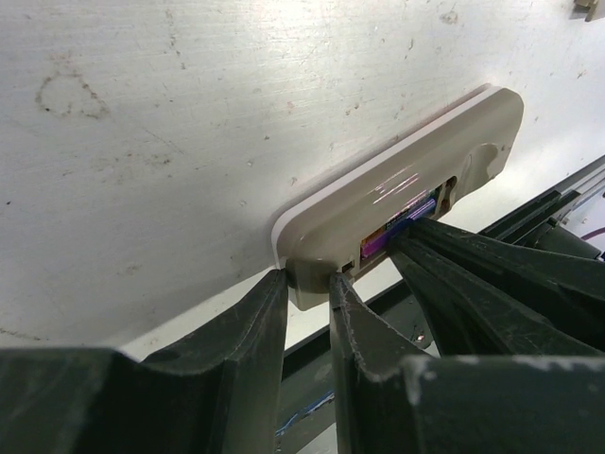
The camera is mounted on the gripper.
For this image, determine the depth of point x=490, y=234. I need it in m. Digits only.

0.330

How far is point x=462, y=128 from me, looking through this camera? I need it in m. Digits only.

0.161

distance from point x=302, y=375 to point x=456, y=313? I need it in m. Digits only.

0.140

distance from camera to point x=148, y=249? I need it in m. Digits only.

0.116

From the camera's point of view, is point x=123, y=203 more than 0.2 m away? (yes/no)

no

